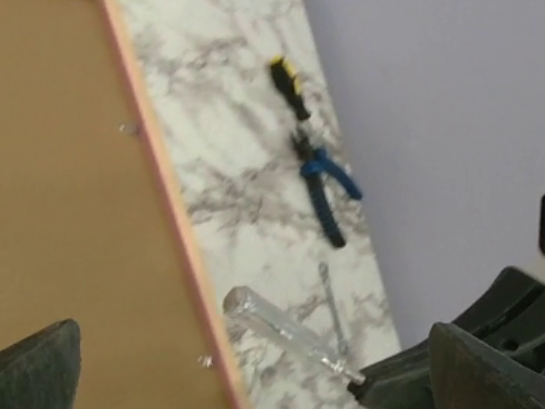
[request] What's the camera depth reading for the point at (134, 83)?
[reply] Around 493 millimeters
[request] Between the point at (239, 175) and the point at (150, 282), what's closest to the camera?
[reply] The point at (150, 282)
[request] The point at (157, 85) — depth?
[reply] Around 544 millimeters
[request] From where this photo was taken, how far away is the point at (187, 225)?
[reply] Around 490 millimeters
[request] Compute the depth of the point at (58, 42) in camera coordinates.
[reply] Around 452 millimeters
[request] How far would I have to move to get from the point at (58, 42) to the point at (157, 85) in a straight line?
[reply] Around 109 millimeters
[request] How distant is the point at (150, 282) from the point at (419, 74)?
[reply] Around 501 millimeters
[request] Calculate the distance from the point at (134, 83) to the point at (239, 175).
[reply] Around 154 millimeters
